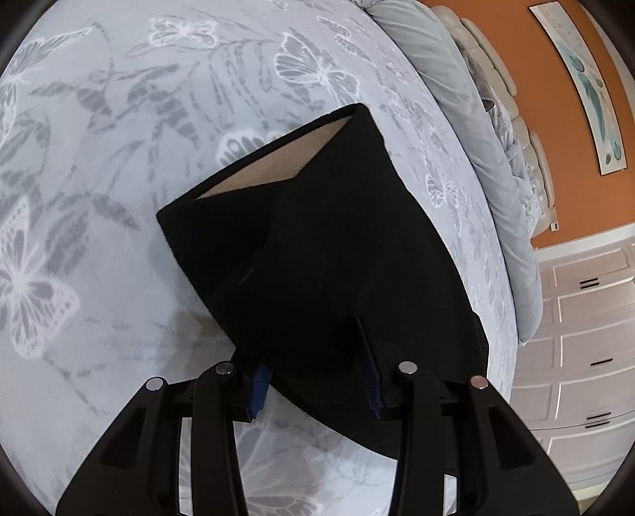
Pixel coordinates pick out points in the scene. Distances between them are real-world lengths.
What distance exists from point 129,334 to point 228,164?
4.26 inches

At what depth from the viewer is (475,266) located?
16.58 inches

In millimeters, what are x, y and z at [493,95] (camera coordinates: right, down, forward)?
(875, -802, 759)

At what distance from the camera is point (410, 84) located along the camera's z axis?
1.479ft

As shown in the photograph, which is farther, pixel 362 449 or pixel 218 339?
pixel 362 449

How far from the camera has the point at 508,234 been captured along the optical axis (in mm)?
728

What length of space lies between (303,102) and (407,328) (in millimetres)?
212

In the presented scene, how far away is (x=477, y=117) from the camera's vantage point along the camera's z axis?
0.61 meters

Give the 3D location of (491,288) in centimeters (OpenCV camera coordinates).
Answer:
(45.1, 7.8, 50.6)

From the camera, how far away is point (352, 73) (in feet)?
0.86

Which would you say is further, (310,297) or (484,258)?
(484,258)

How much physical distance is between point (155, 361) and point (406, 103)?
1.667 ft

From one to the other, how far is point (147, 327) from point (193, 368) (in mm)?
30

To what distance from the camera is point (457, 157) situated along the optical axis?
1.750ft

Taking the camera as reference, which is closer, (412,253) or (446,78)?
(412,253)

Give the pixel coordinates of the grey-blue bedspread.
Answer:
(99, 159)

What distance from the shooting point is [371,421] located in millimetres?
150

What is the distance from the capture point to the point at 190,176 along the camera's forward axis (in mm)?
116
